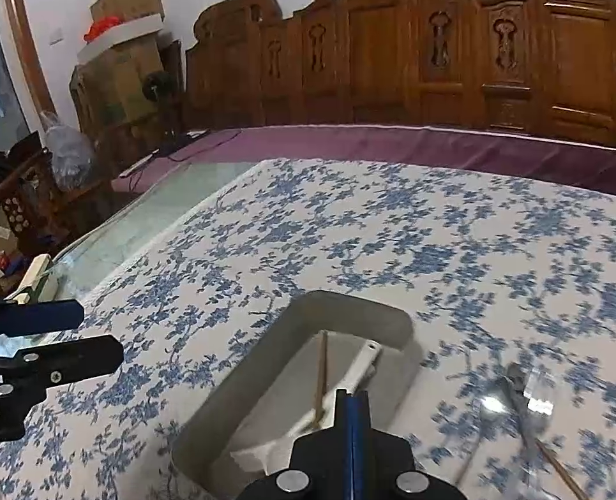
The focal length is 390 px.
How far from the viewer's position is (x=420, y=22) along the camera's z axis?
115.0 cm

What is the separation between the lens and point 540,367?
294 millimetres

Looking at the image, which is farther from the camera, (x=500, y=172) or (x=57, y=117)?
(x=57, y=117)

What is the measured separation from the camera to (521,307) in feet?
1.183

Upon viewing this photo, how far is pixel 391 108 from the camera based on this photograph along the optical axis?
4.330 ft

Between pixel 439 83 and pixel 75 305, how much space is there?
1281 millimetres

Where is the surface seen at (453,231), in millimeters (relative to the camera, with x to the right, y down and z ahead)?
(191, -28, 498)

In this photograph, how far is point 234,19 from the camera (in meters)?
1.577

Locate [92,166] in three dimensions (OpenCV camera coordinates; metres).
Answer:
(-1.054, -0.436, 1.691)

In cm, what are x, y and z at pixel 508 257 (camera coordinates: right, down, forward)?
(23.9, 0.3, 43.0)

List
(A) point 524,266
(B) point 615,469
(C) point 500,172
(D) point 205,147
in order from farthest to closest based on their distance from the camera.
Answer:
(D) point 205,147
(C) point 500,172
(A) point 524,266
(B) point 615,469

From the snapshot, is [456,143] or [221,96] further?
[221,96]

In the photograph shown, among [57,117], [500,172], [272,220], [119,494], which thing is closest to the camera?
[119,494]

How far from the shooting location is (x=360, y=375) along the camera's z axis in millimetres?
318

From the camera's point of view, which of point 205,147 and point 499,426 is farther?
point 205,147

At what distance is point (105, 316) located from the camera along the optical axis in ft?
1.736

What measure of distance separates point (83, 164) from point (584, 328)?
1996 millimetres

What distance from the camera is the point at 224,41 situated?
165.8 cm

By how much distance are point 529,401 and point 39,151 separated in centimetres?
148.9

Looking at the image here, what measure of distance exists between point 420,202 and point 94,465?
552 millimetres

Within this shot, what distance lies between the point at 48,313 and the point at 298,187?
1.852ft

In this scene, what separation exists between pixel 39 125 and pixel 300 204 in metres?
1.853

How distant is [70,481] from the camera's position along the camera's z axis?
0.982 ft
